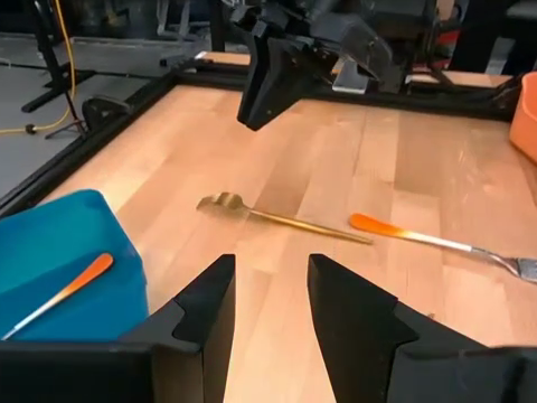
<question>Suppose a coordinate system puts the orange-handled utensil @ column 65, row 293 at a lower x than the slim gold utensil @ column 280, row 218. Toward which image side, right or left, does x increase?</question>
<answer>right</answer>
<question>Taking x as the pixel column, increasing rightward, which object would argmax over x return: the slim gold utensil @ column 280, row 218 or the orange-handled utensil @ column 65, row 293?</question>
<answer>the slim gold utensil</answer>
